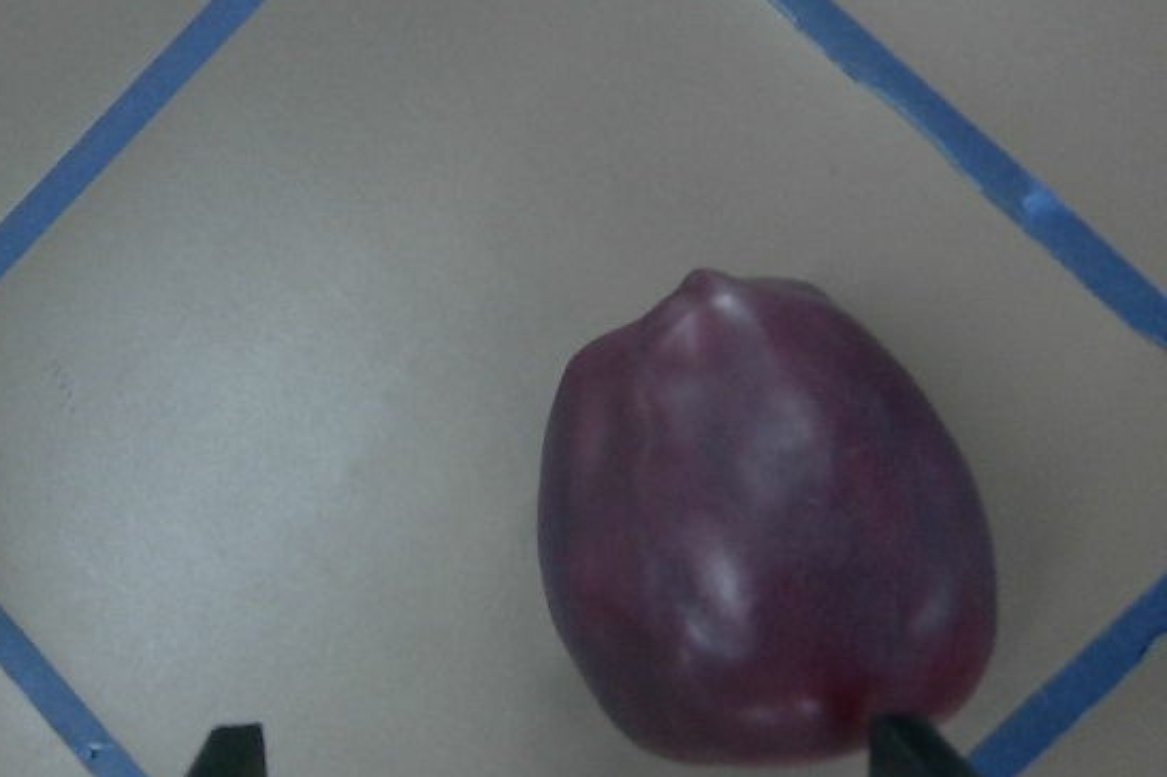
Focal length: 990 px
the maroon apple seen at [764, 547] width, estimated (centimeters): 8.1
